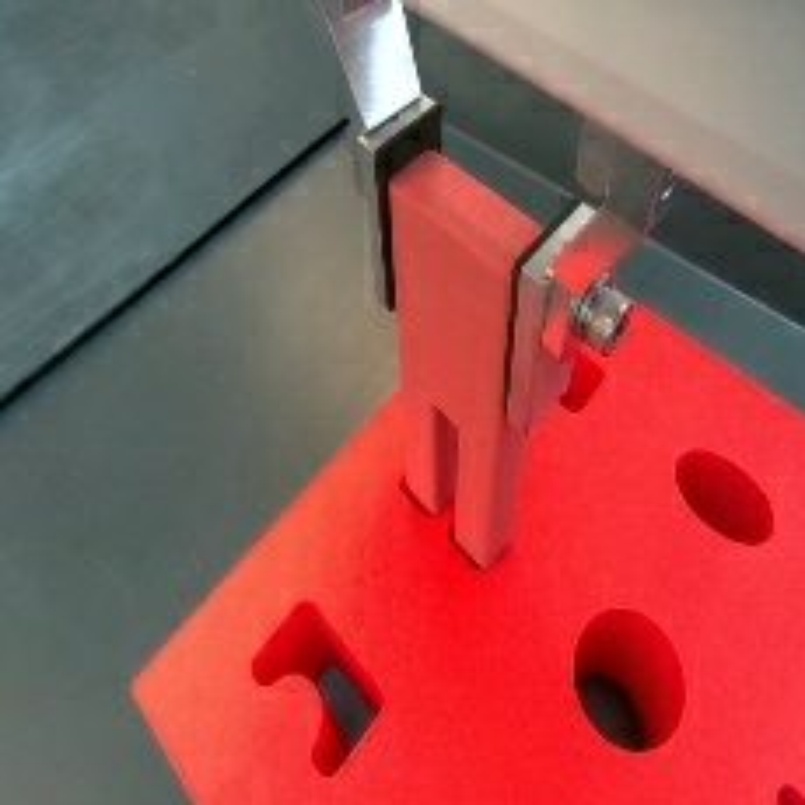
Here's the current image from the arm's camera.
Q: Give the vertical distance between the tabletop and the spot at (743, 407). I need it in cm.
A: 5.0 cm
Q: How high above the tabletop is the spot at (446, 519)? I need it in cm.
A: 5.0 cm
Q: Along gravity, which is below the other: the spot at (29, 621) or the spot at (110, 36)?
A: The spot at (29, 621)
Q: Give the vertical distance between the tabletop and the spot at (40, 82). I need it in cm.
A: 7.1 cm
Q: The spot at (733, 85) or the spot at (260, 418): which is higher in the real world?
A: The spot at (733, 85)
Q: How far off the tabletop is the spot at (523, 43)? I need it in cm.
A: 18.6 cm
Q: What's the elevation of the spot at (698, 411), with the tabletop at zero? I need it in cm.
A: 5.0 cm
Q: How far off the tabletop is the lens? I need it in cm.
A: 22.8 cm
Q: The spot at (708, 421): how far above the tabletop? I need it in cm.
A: 5.0 cm
